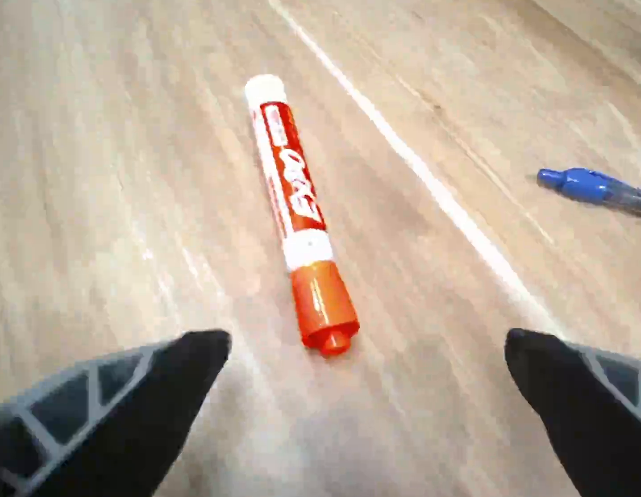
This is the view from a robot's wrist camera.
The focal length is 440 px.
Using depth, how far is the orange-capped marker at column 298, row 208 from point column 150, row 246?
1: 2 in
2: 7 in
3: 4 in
1
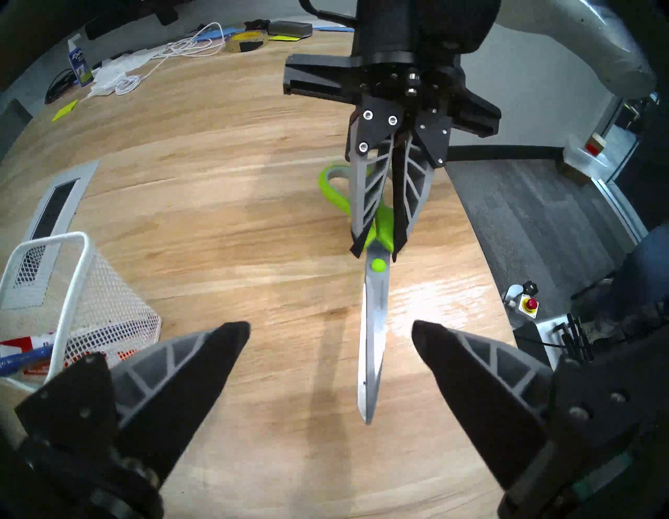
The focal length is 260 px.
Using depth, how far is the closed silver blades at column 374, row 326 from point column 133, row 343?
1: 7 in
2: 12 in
1
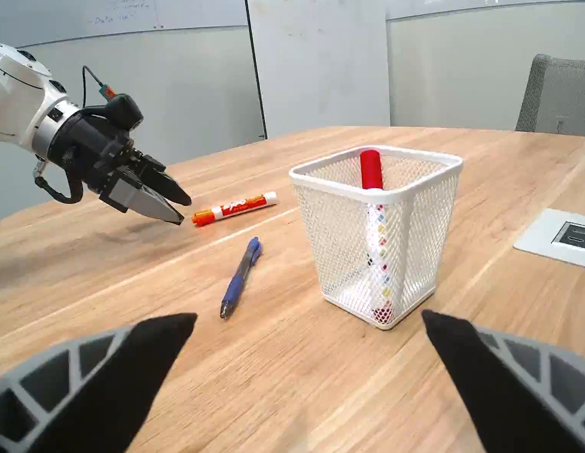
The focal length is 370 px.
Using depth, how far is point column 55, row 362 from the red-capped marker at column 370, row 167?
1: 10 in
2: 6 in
1
